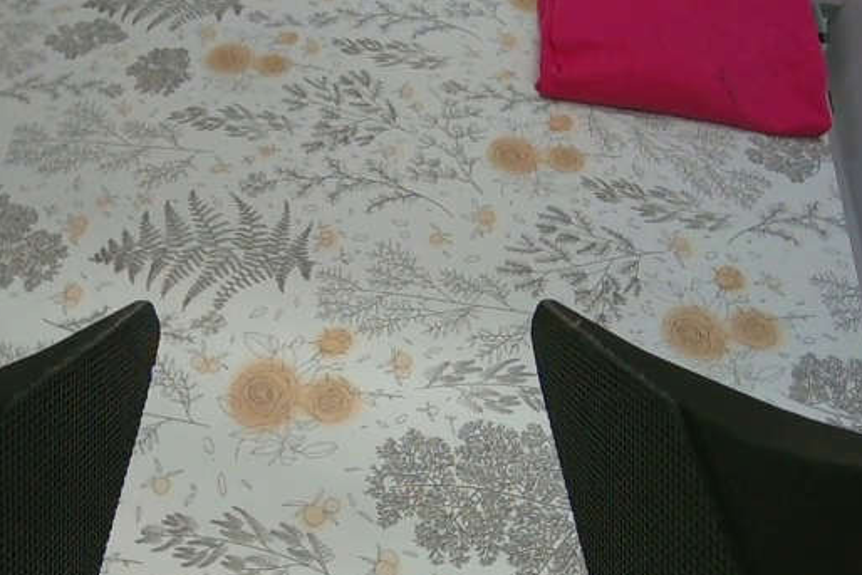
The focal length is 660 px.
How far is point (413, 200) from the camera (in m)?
0.491
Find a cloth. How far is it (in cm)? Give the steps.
Location: (708, 41)
Edge pixels: (541, 30), (820, 52)
Size in pixels = √((820 - 541)² + (52 - 30)²) = 280 px
Physical size ≈ 22.6 cm
Depth = focal length · physical size / size in pixels = 660 · 22.6 / 280 = 53.3 cm
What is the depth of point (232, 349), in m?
0.423
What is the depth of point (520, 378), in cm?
41.0
